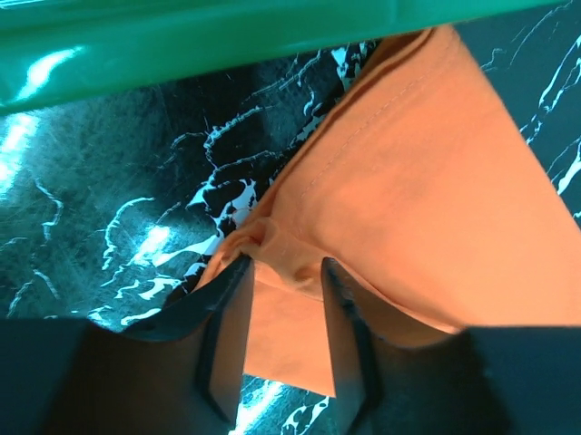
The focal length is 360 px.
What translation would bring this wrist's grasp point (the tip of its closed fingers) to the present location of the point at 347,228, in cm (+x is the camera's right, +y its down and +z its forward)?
(2.9, -1.5, 2.6)

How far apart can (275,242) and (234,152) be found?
41 millimetres

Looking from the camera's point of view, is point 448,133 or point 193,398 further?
point 448,133

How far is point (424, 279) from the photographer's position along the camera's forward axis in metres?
0.213

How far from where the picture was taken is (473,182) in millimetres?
190

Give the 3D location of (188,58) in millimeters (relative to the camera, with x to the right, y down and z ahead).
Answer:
(-21, -33, 71)

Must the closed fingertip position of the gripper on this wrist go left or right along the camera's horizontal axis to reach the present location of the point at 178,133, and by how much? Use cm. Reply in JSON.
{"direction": "left", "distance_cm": 4.2}

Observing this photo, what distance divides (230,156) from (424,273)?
136 mm

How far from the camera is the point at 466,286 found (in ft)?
0.757

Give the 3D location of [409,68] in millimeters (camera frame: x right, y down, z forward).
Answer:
(46, -60, 138)

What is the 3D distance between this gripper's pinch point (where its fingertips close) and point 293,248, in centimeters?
1.1

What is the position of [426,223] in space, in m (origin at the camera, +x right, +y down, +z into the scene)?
(0.073, 0.001, 0.193)

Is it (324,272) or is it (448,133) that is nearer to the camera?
(324,272)

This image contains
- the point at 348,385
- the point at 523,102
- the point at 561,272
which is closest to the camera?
the point at 348,385

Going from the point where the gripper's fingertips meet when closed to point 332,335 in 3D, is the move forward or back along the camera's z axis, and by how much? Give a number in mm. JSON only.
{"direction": "back", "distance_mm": 31}

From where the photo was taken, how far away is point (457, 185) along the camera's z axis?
7.38 inches

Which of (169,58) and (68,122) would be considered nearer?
(169,58)

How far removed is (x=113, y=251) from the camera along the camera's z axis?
151 mm

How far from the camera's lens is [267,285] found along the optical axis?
0.178 metres

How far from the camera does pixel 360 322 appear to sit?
0.081 m

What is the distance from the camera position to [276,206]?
154 mm

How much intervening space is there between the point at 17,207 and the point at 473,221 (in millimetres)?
221

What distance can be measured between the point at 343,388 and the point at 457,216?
0.140 meters

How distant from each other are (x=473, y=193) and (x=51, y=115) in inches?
7.80

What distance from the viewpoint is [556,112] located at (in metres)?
0.190

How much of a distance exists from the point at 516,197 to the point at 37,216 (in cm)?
23.9

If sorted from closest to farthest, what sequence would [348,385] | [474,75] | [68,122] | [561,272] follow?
[348,385], [68,122], [474,75], [561,272]
